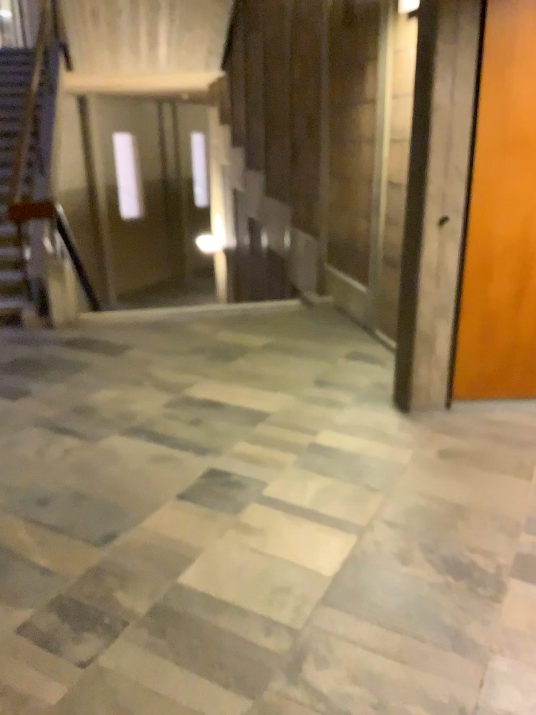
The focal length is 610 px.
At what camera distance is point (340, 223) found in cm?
467

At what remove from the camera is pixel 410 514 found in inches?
91.4

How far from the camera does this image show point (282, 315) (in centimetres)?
488

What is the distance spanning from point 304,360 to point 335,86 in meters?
2.10

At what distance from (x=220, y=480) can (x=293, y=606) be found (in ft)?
2.55

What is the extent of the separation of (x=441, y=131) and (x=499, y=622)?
204 cm

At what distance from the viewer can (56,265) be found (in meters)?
4.57

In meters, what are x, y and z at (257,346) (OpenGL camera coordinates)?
(-0.07, 0.02, -4.18)

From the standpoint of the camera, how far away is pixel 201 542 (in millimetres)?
2170

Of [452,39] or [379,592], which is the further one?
[452,39]

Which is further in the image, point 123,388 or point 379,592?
point 123,388

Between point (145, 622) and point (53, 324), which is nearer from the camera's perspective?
point (145, 622)

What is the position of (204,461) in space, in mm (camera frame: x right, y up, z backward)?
(-283, -498, -2721)

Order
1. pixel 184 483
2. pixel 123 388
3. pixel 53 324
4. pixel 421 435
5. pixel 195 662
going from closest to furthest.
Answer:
pixel 195 662
pixel 184 483
pixel 421 435
pixel 123 388
pixel 53 324

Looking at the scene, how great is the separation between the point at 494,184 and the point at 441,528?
5.23ft

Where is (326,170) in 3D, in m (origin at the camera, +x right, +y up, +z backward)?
(0.47, 1.40, -4.75)

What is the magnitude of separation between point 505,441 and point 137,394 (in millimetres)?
1961

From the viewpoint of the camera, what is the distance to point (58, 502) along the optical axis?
95.0 inches

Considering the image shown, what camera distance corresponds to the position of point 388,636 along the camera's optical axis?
175 cm

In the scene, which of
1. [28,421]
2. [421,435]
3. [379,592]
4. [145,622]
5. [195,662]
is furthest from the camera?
[28,421]

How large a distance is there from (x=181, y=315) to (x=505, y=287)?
8.92 feet

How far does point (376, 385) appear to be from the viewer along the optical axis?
11.5ft

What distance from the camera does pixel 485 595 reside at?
6.27ft
